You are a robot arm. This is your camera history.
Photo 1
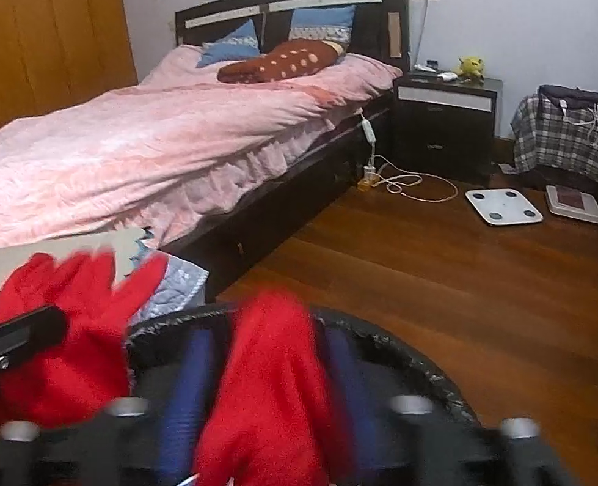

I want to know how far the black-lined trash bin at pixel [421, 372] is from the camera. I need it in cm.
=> Approximately 26 centimetres.
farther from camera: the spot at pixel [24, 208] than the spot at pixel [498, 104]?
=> no
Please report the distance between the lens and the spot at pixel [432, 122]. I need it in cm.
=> Maybe 163 centimetres.
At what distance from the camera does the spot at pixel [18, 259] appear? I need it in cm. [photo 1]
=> The spot at pixel [18, 259] sits about 49 centimetres away.
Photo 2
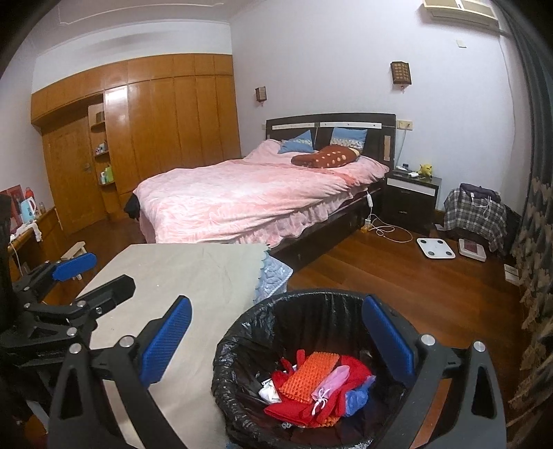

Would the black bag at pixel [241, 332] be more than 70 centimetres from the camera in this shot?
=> no
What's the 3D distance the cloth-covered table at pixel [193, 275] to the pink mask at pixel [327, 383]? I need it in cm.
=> 42 centimetres or so.
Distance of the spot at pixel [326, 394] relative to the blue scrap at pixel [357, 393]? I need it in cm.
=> About 5 centimetres.
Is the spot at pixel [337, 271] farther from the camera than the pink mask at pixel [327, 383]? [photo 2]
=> yes
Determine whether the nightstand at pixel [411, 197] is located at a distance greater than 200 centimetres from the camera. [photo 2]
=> no
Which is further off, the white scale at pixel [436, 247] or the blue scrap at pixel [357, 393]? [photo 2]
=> The white scale is further away.
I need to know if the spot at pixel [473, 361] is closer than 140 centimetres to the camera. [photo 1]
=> yes
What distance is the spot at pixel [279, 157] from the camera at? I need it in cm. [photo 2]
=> Depth: 223 centimetres.
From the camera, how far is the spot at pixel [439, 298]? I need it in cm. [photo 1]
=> Its depth is about 107 centimetres.
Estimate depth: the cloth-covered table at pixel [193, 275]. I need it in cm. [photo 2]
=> Roughly 53 centimetres from the viewpoint.
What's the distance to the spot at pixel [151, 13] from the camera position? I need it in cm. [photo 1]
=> 282 centimetres, roughly.
